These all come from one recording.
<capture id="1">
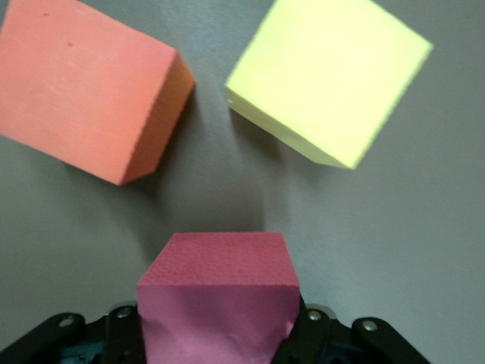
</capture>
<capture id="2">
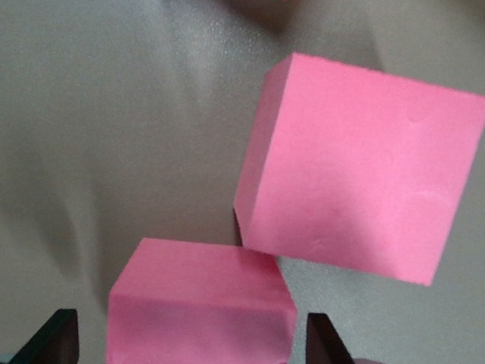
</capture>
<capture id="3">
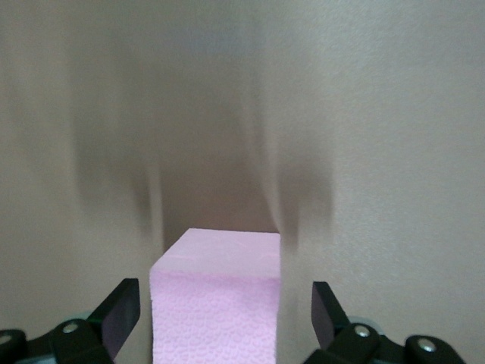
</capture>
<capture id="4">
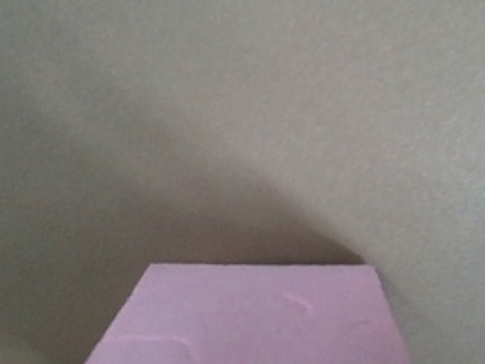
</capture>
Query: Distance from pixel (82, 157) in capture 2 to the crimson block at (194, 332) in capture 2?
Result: 0.093 m
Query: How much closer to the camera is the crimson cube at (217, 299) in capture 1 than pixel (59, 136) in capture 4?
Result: 0.063 m
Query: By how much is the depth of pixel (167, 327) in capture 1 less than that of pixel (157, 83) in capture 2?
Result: 0.054 m
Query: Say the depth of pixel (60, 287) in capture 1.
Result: 0.186 m
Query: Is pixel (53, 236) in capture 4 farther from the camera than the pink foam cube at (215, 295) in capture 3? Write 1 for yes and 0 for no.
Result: 1
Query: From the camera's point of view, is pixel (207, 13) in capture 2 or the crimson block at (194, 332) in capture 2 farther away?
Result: pixel (207, 13) in capture 2
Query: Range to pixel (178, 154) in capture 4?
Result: 0.172 m
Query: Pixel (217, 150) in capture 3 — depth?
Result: 0.178 m
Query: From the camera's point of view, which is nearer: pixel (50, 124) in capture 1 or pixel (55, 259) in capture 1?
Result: pixel (50, 124) in capture 1
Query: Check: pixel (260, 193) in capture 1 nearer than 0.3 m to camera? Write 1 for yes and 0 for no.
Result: 1
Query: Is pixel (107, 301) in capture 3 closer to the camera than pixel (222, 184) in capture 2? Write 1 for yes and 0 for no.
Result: 1
